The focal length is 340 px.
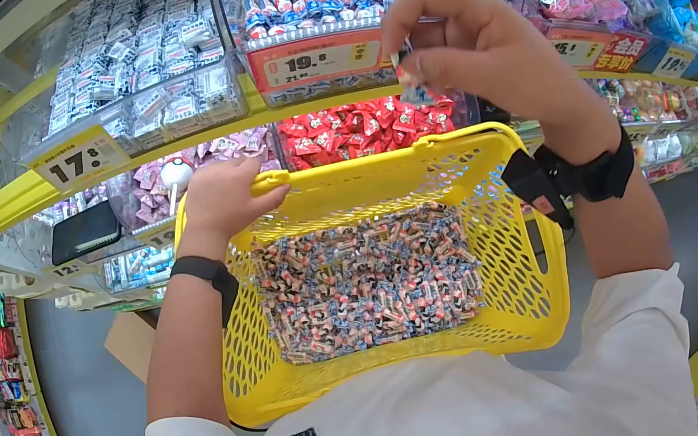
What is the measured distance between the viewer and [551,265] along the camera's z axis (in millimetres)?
404

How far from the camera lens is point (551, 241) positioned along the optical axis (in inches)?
15.82

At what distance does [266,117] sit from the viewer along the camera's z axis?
12.58 inches

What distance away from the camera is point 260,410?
1.113 feet

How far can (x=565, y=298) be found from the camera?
1.234 ft

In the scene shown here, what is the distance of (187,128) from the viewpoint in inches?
11.66

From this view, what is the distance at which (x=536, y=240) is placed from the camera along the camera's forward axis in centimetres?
44.0

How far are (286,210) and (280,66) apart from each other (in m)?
0.284

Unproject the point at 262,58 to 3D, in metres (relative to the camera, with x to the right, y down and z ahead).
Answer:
(-0.062, -0.117, 0.225)

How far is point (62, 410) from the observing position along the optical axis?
4.212ft

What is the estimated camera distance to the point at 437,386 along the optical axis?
0.248 metres

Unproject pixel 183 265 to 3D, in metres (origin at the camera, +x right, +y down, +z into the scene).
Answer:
(-0.190, 0.052, 0.359)

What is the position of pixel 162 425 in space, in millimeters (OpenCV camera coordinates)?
(-160, 177, 223)

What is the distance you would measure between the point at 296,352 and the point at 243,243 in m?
0.212
